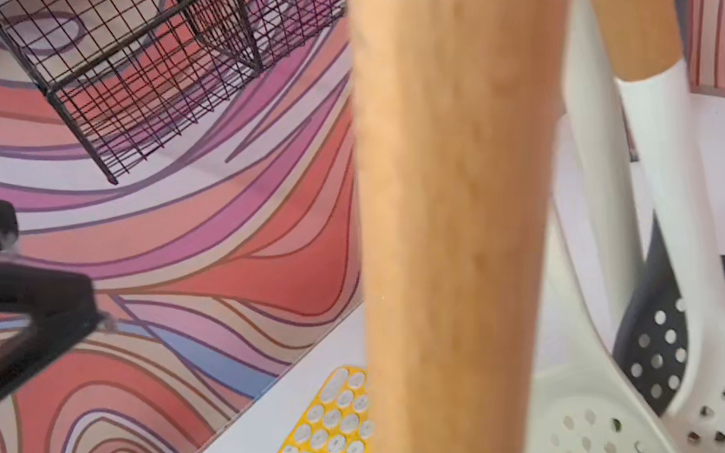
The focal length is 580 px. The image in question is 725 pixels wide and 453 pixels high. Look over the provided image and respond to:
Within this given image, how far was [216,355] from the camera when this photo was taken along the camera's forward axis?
2.002 feet

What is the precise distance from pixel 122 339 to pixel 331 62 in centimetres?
31.2

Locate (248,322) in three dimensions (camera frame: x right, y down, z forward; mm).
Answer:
(-114, 93, 620)

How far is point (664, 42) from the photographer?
0.14 m

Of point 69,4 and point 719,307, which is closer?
point 719,307

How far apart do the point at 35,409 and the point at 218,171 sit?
0.24 metres

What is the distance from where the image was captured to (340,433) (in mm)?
484

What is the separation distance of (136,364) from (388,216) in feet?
1.89

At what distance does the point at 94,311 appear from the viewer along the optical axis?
17.4cm

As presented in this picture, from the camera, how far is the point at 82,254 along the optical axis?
523mm

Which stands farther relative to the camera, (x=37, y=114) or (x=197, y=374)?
(x=197, y=374)

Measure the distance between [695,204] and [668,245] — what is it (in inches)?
0.67

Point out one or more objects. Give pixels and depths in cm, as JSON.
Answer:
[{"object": "wooden handle", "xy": [441, 175], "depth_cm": 4.5}]

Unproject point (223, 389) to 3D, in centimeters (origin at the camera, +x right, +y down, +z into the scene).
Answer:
(-14.0, 15.8, 62.2)

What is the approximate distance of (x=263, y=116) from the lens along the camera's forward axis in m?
0.57

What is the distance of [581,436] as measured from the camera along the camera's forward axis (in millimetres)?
234

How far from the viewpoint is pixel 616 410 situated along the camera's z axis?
0.707 feet

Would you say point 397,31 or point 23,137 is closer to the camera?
point 397,31
